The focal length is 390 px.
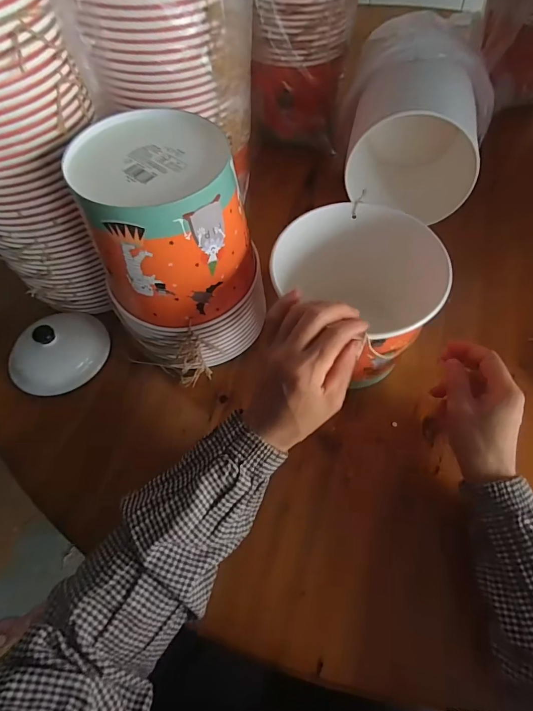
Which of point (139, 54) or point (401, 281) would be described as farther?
point (401, 281)

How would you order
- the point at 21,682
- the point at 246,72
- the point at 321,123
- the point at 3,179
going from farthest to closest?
the point at 321,123 → the point at 246,72 → the point at 3,179 → the point at 21,682

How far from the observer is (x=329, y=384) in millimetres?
309

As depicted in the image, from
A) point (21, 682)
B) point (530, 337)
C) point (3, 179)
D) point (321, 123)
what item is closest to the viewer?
point (21, 682)

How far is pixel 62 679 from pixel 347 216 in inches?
17.17

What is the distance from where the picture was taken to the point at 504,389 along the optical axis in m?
0.320

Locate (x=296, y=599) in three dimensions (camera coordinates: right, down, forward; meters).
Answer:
(0.027, 0.210, 0.339)

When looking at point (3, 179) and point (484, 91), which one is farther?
point (484, 91)

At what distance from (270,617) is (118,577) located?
0.129 m

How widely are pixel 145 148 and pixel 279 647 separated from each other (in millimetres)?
427

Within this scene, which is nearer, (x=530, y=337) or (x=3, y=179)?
(x=3, y=179)

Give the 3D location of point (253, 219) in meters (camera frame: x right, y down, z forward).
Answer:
(-0.016, -0.196, 0.556)

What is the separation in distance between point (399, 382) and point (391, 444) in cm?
7.3

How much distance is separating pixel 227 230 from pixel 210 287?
0.054m

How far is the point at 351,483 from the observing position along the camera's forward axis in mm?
382

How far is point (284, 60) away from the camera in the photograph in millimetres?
530

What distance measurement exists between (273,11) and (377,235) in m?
0.343

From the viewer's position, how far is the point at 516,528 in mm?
291

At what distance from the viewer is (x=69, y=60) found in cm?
32.5

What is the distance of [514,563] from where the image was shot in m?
0.287

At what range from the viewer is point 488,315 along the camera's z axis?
1.535 ft

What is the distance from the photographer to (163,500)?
0.311 metres

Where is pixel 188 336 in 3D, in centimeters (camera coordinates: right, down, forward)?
(-7.6, -1.9, 39.3)
